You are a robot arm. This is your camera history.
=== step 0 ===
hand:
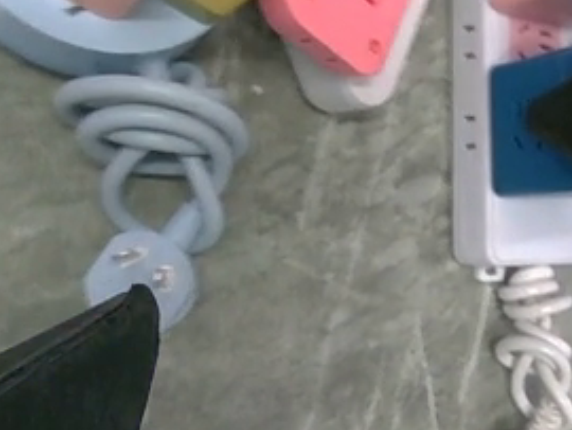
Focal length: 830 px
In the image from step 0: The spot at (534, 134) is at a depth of 33 centimetres.
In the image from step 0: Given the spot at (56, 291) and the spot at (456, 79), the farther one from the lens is the spot at (456, 79).
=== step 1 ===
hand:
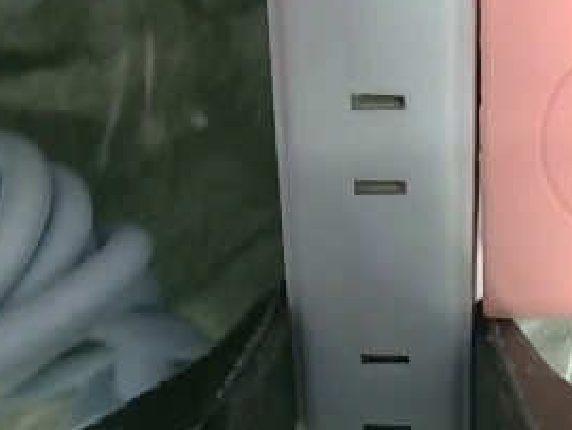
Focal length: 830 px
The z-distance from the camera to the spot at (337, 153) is 12 centimetres.
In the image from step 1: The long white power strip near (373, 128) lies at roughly 12 centimetres from the camera.
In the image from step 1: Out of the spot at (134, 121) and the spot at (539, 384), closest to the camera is the spot at (539, 384).
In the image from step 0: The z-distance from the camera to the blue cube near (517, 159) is 35 centimetres.
